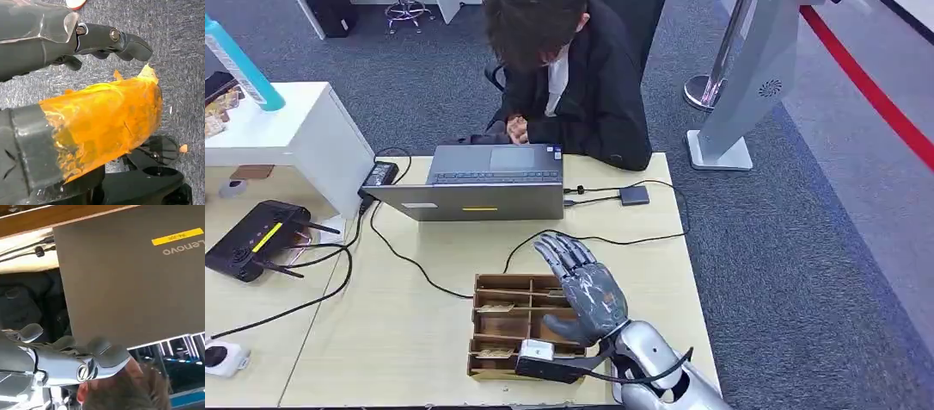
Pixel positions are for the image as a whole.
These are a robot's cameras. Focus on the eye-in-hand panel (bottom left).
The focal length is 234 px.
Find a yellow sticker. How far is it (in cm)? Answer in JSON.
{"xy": [177, 235], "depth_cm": 35.6}
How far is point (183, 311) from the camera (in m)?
0.285
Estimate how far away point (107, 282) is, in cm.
33.4
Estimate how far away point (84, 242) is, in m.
0.390
